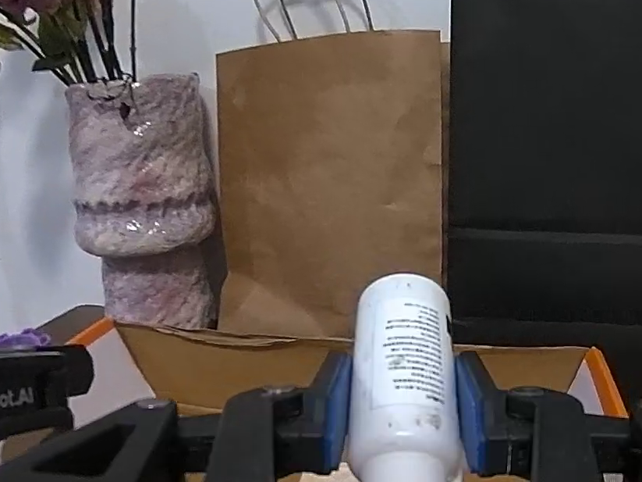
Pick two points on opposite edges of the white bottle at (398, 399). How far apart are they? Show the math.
True span ≈ 2.2 cm
Edge pixels: (351, 399), (455, 399)
Span in pixels = 455 - 351 = 104 px
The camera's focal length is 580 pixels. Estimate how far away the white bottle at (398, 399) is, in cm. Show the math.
Depth = focal length × true span / span in pixels = 580 × 2.2 / 104 = 12.3 cm
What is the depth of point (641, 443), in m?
0.081
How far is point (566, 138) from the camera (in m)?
0.367
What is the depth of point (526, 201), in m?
0.381
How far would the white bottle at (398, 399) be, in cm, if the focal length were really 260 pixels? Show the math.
Depth = focal length × true span / span in pixels = 260 × 2.2 / 104 = 5.5 cm
